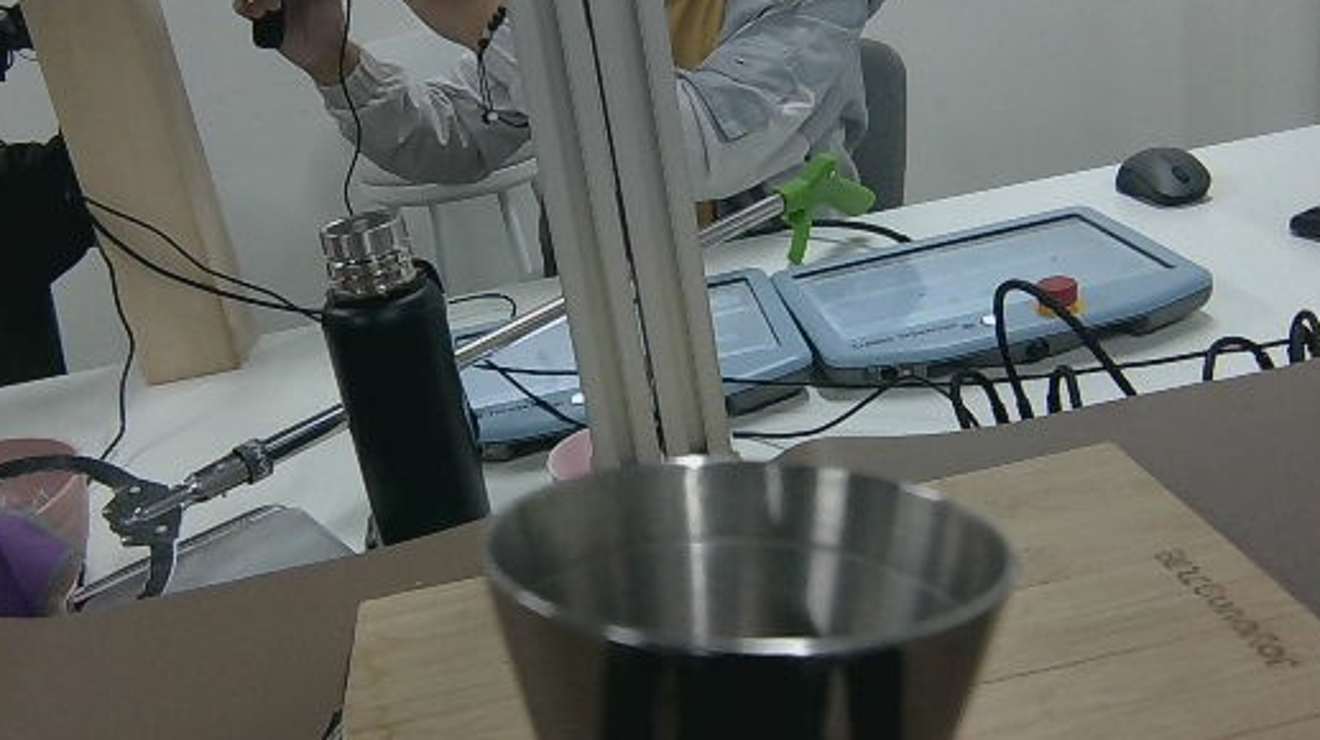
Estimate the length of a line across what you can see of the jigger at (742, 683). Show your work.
Real size ≈ 7.6 cm
Edges: (519, 683), (971, 683)
Size in pixels = 971 − 519 = 452 px
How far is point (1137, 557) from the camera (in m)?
0.433
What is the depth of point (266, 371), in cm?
112.5
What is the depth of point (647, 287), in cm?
50.8
